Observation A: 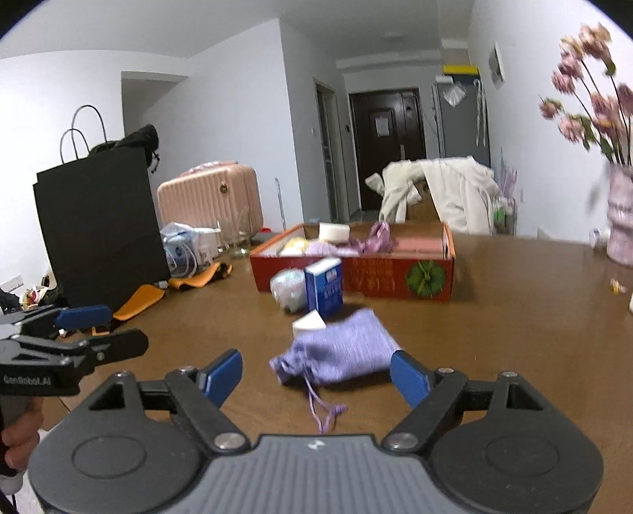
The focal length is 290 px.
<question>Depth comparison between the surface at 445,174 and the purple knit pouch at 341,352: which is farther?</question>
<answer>the surface at 445,174</answer>
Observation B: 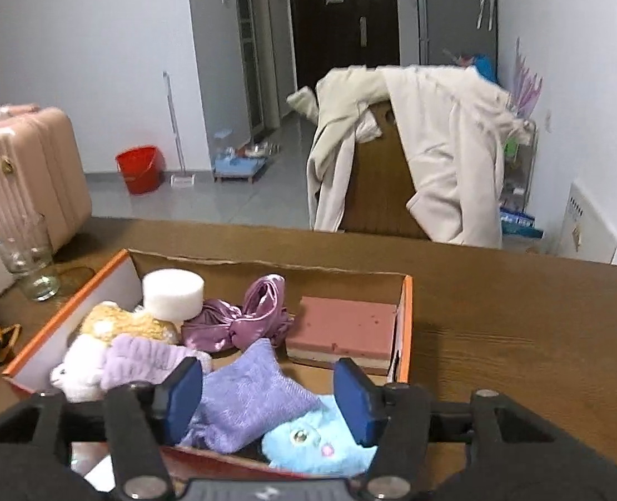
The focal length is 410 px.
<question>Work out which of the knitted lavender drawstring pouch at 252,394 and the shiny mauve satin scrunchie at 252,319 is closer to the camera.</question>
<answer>the knitted lavender drawstring pouch</answer>
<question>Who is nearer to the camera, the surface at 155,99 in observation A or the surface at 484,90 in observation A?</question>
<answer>the surface at 484,90 in observation A</answer>
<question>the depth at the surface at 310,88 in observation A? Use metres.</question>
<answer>3.0 meters</answer>
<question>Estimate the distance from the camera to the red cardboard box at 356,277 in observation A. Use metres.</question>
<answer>0.4 meters</answer>
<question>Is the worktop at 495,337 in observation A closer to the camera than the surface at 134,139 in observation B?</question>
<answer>yes</answer>
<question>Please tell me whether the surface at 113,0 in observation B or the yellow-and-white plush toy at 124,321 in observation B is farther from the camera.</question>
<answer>the surface at 113,0 in observation B</answer>
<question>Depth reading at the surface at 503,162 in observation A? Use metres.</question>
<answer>2.0 meters</answer>
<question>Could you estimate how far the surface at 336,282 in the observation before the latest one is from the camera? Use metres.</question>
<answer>0.4 meters</answer>
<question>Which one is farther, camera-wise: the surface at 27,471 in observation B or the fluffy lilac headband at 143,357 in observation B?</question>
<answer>the fluffy lilac headband at 143,357 in observation B</answer>
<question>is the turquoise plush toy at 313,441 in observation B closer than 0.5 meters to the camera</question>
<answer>yes</answer>
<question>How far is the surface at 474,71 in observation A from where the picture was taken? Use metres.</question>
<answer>2.2 meters</answer>
